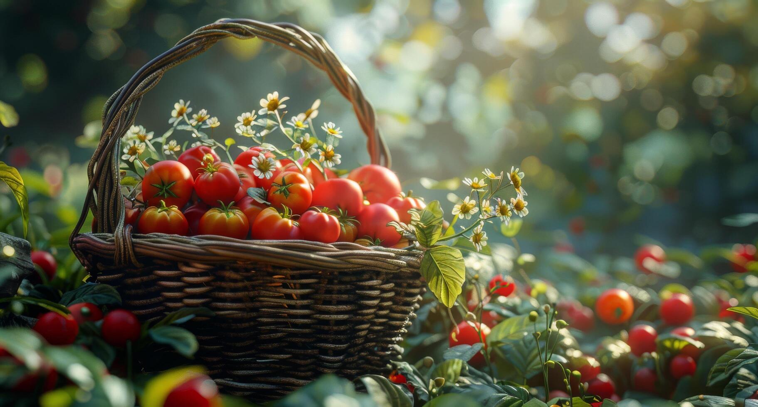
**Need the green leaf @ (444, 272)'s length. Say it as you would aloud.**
six centimetres

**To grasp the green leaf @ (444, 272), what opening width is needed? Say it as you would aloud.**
four centimetres

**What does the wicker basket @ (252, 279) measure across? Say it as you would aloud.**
thirty-four centimetres

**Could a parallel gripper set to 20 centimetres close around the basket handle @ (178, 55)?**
no

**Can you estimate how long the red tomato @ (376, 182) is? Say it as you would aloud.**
six centimetres

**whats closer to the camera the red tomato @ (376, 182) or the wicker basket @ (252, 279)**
the wicker basket

